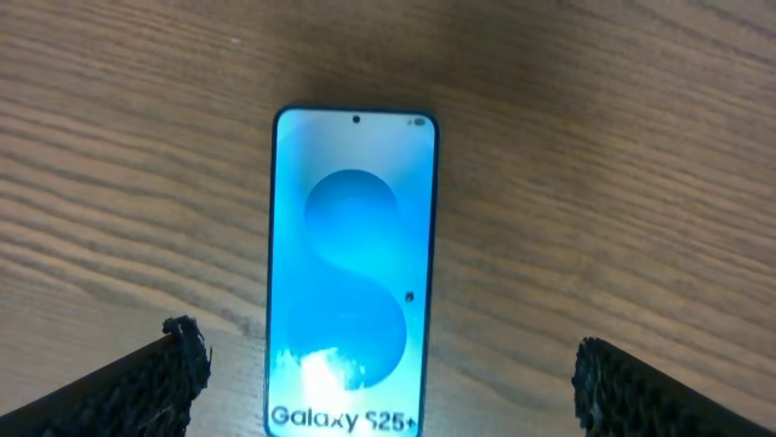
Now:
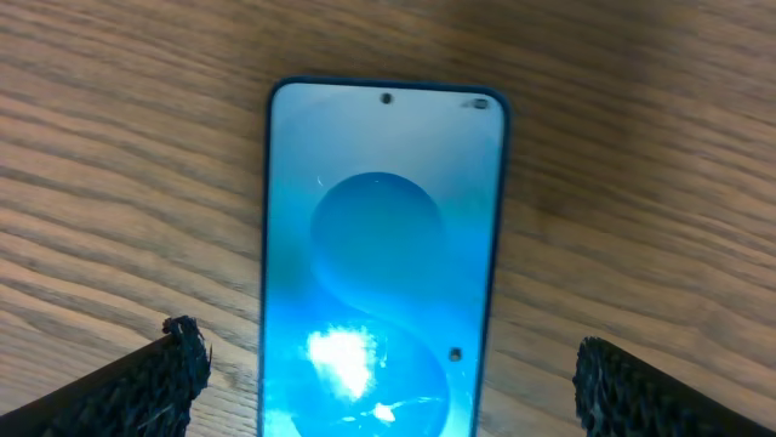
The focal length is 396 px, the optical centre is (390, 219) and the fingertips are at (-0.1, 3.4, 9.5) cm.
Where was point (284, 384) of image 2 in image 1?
[286, 328]
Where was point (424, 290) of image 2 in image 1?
[386, 252]
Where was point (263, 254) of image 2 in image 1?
[270, 232]
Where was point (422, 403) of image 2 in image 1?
[386, 337]
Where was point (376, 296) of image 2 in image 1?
[352, 258]
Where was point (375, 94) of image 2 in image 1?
[348, 116]
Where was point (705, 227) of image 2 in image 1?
[576, 204]
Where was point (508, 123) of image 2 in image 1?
[438, 135]
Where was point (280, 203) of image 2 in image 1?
[283, 194]
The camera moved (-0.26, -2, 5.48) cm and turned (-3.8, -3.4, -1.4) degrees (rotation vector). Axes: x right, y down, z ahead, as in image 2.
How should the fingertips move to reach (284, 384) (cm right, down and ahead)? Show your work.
Match in image 1: (286, 328)
Lens distortion: small
Corrected for the turn = (286, 328) rotated by (3.8, 3.4, 1.4) degrees = (310, 297)
Disparity in y = 297 - 384 = -87 px
Pixels from centre = 297 - 219 = 78 px
Depth = (focal length × move down - pixels from centre × move ahead) / disparity = (396 × (-2) - 78 × 5.48) / (-87) = (-792 - 427.44) / (-87) = -1219.44 / (-87) = 14.0 cm
Right of the camera = (x - centre x) × depth / focal length = (284 - 390) × 14.0 / 396 = -3.7 cm
Down from the camera = (y - centre y) × depth / focal length = (384 - 219) × 14.0 / 396 = 5.8 cm
Offset = (right, down, depth) - fingertips = (-3.7, 5.8, 14.0) - (-0.1, 3.4, 9.5) = (-3.6, 2.4, 4.5) cm
Would closing now pinch that exact spot? no
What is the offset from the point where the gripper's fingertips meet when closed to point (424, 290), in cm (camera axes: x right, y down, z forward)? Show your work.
Match in image 1: (386, 252)
Lens distortion: small
Corrected for the turn = (386, 252) rotated by (3.8, 3.4, 1.4) degrees = (409, 226)
Disparity in y = 226 - 290 = -64 px
Pixels from centre = 226 - 219 = 7 px
Depth = (focal length × move down - pixels from centre × move ahead) / disparity = (396 × (-2) - 7 × 5.48) / (-64) = (-792 - 38.36) / (-64) = -830.36 / (-64) = 13.0 cm
Right of the camera = (x - centre x) × depth / focal length = (424 - 390) × 13.0 / 396 = 1.1 cm
Down from the camera = (y - centre y) × depth / focal length = (290 - 219) × 13.0 / 396 = 2.3 cm
Offset = (right, down, depth) - fingertips = (1.1, 2.3, 13.0) - (-0.1, 3.4, 9.5) = (1.2, -1.1, 3.5) cm
Would closing now pinch that exact spot? no
